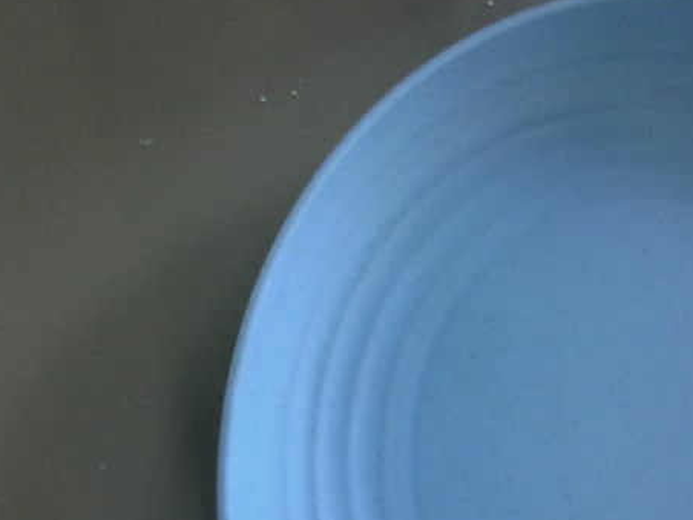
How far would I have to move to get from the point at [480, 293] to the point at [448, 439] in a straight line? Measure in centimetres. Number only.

3.7

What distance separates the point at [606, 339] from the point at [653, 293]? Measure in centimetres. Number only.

1.8

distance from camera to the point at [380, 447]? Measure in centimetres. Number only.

16.8

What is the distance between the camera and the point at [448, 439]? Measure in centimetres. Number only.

17.4

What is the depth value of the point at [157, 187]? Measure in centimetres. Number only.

17.7

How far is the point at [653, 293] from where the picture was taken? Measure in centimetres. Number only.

18.7

